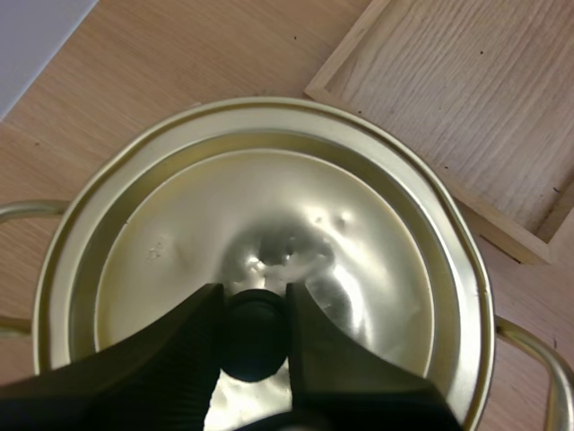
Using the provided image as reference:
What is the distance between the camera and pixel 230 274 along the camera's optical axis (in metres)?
0.14

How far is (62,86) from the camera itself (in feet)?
0.72

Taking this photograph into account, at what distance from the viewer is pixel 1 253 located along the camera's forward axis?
209mm

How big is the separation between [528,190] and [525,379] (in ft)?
0.36

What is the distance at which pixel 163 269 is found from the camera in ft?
0.46

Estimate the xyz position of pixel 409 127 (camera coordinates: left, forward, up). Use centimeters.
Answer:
(-6.9, 20.5, 4.8)

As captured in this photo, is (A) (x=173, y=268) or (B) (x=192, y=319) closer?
(B) (x=192, y=319)

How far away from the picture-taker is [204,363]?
0.347 feet

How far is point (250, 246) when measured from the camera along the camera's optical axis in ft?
0.46

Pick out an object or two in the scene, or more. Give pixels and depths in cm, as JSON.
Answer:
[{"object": "lid", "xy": [259, 243], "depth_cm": 14.0}]

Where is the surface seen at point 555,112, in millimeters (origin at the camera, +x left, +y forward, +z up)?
(-156, 205, 58)

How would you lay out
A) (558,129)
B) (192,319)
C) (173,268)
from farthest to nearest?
(558,129) > (173,268) > (192,319)

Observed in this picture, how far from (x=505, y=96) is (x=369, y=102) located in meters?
0.08

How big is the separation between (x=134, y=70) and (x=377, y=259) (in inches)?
7.46

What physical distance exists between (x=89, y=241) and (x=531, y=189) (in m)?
0.23

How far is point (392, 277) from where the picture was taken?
0.14 m

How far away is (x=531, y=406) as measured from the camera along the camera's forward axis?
198 millimetres

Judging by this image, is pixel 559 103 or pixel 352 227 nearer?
pixel 352 227
